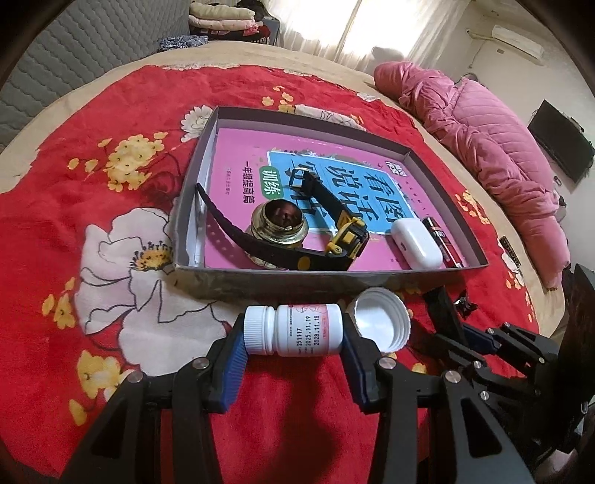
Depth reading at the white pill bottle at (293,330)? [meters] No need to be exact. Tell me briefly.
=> Depth: 0.10 m.
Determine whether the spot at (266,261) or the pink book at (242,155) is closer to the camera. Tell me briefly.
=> I'd say the spot at (266,261).
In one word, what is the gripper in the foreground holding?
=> Bottle
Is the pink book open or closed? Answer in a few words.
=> It is closed.
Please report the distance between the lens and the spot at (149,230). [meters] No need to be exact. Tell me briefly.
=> Looks like 0.14 m.
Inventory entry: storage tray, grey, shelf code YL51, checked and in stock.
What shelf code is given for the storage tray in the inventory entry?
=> YL51
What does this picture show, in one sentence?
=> A robot gripper is over a bed with a red floral cover, near a shallow grey box that holds a pink book, a black strap and a small white case.
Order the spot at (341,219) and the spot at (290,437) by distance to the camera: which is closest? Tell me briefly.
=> The spot at (290,437), I think.
